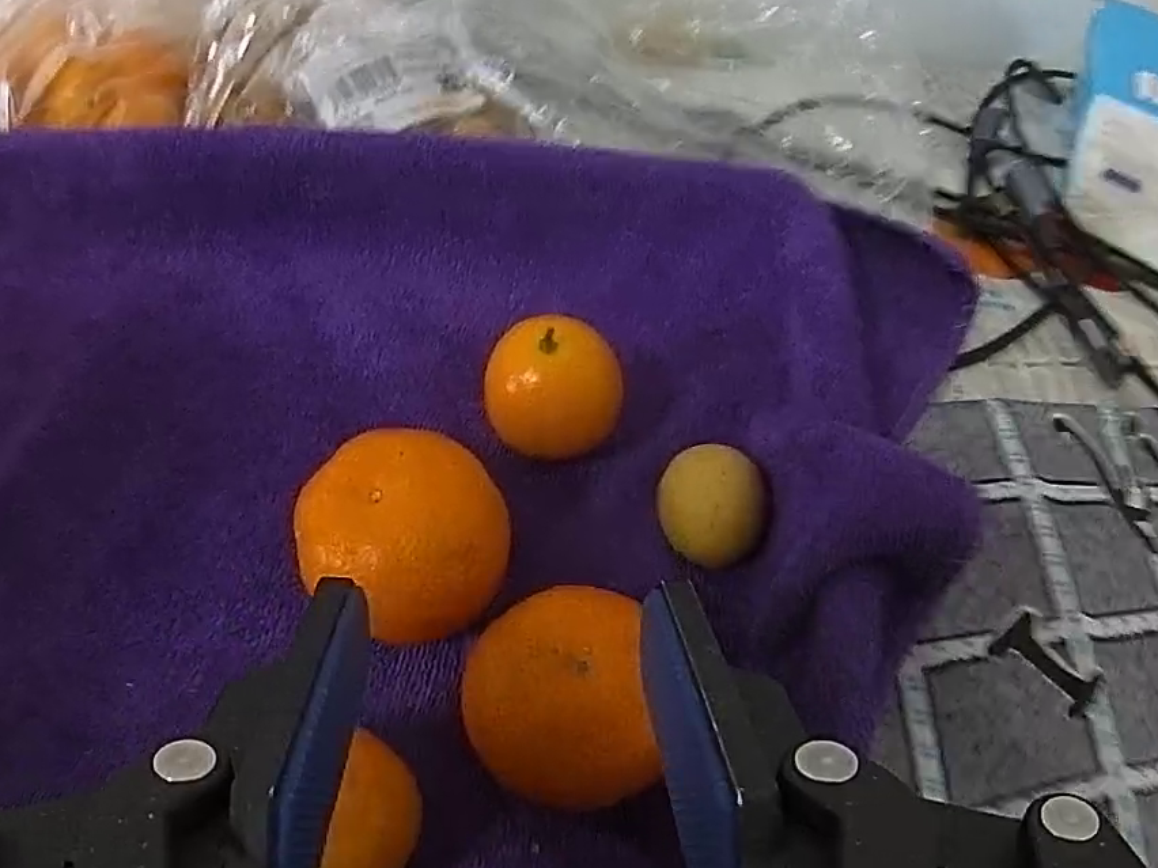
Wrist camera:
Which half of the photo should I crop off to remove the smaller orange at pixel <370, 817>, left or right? Left
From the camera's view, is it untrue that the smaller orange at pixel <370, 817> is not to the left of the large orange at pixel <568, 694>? Yes
